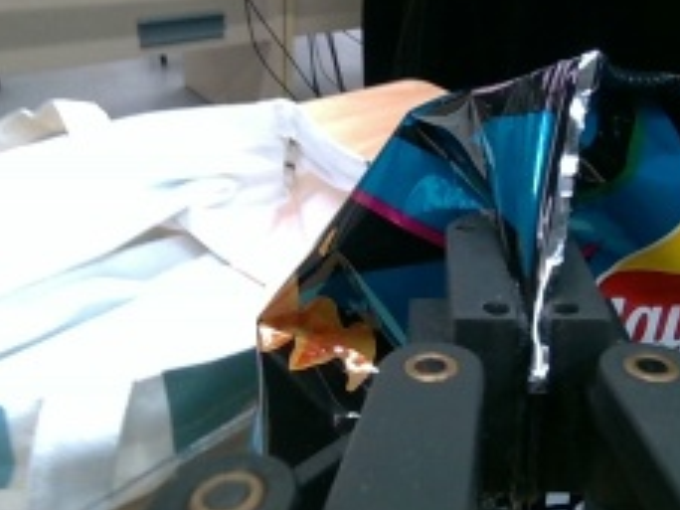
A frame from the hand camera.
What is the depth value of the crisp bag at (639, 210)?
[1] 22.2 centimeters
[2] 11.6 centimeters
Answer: 2
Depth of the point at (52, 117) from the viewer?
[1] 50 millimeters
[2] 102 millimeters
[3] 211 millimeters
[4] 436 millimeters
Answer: 4
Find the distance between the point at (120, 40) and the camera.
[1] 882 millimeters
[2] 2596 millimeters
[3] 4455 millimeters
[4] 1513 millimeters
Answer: 4
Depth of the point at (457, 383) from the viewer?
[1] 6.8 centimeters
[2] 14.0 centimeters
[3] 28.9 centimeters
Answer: 1
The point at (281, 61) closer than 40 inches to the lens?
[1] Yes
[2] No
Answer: 2
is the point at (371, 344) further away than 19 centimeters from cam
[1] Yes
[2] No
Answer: 2
